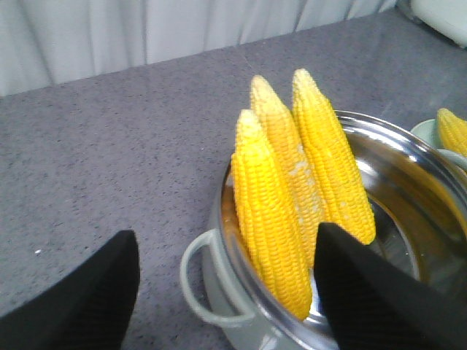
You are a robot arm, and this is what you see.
Question: quick check: the corn seen at (266, 214) left or right of the tool tip
Answer: I'd say right.

Question: In the direction the gripper is pointing, how far off is the corn seen at (266, 214)? (Unit: mm)
Answer: 142 millimeters forward.

